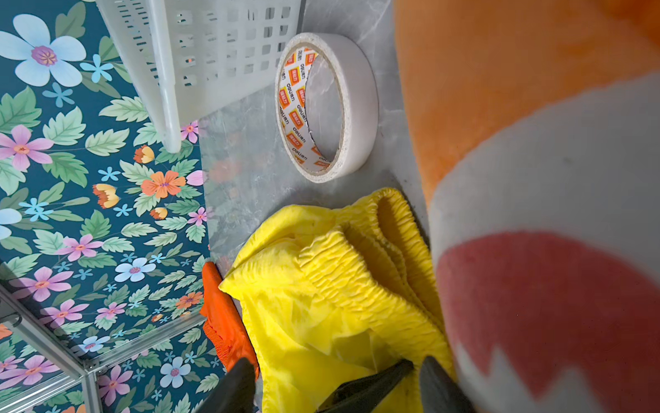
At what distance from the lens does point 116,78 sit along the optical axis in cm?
44.4

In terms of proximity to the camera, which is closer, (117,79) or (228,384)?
(228,384)

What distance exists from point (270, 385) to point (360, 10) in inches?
11.73

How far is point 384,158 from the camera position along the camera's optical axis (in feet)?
0.596

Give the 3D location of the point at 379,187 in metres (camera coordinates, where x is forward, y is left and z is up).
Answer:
(0.192, -0.035, 0.012)

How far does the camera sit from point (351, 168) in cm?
19.1

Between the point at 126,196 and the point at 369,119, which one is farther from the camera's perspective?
the point at 126,196

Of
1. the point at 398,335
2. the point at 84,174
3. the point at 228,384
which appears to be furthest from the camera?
the point at 84,174

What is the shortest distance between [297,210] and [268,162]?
10.4 cm

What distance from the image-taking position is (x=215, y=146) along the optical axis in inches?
18.52

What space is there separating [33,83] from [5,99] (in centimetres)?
4.0

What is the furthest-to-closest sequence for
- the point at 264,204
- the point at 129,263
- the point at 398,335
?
the point at 129,263
the point at 264,204
the point at 398,335

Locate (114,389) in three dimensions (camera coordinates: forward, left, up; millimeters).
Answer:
(849, 657, -524)

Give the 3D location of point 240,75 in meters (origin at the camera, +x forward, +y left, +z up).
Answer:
(0.187, 0.059, 0.082)

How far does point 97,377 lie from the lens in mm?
853

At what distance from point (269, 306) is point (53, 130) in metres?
0.460

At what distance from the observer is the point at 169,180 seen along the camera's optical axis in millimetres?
613

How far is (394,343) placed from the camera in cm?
17.6

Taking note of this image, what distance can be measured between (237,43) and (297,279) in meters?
0.153

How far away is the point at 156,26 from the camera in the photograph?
0.127 meters

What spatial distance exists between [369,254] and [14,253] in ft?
2.334

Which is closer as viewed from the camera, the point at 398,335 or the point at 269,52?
the point at 398,335

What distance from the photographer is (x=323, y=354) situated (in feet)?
0.776
